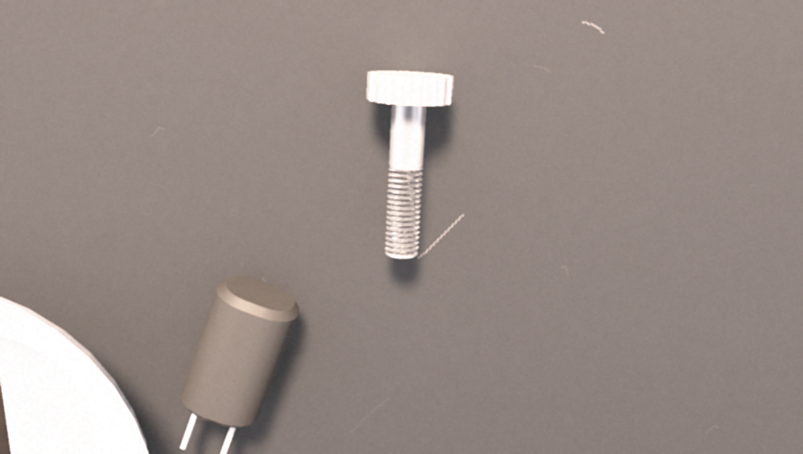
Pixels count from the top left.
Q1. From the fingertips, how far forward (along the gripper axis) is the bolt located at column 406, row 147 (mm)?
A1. Roughly 119 mm.

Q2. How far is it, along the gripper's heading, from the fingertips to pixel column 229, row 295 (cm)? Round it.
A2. Roughly 12 cm.

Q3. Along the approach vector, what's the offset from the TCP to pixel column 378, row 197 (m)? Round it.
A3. Roughly 0.14 m.

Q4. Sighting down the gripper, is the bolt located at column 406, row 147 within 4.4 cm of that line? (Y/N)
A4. Y.

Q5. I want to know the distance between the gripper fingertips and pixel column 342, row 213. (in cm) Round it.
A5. Roughly 14 cm.

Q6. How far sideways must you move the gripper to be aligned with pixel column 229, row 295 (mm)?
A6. Left: 56 mm.

